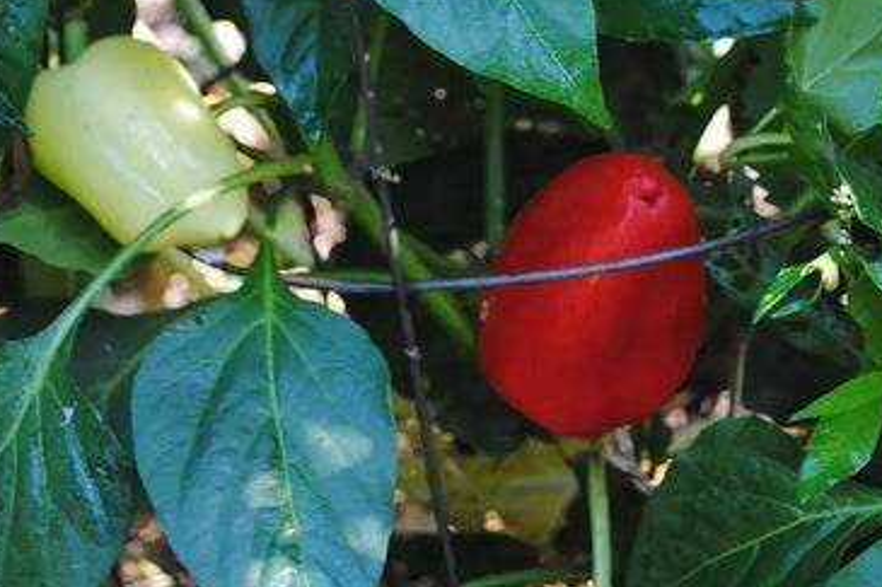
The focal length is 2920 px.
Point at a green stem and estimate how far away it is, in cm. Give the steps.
Pixel: (494, 167)
Opposite edges: (491, 252), (494, 83)
Apparent size = sqrt((494 - 491)**2 + (252 - 83)**2) = 169 px
Physical size ~ 6.1 cm
Distance from the camera = focal length * physical size / apparent size = 2920 * 6.1 / 169 = 105.4 cm
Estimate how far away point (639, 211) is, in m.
0.927
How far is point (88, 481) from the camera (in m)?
0.870
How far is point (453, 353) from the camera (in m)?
1.054
